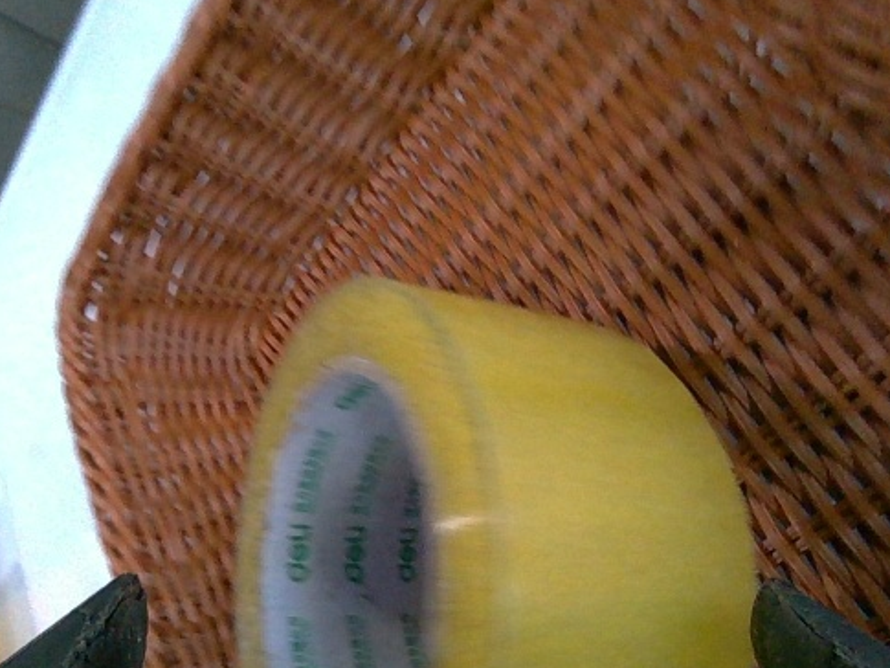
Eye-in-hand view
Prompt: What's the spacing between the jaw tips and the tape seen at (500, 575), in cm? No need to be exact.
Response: Measured at the fingertips, my distance to the tape seen at (500, 575) is 1 cm.

